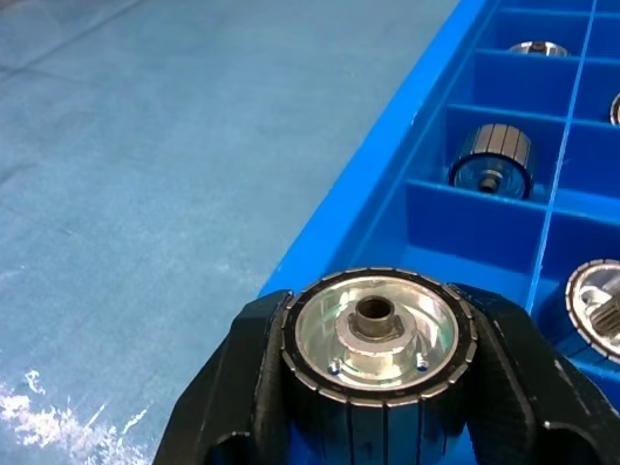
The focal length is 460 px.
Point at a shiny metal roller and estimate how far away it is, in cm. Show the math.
Position in the image: (495, 159)
Edge pixels: (461, 152), (533, 166)
Size in pixels = √((533 − 461)² + (166 − 152)²) = 73 px
Real size ≈ 2.8 cm
Distance from the camera = focal length × real size ÷ size in pixels = 460 × 2.8 ÷ 73 = 17.6 cm
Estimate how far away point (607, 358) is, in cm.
13.3
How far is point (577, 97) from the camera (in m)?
0.22
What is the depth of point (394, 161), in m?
0.16
